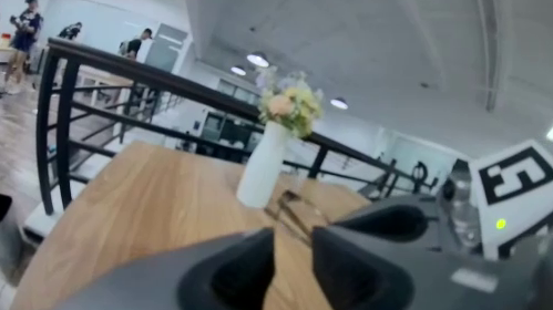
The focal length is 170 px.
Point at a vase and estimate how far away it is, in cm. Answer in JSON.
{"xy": [262, 172], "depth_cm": 42.7}
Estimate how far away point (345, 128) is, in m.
6.21
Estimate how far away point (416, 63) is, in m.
3.09
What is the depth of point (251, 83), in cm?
624.2
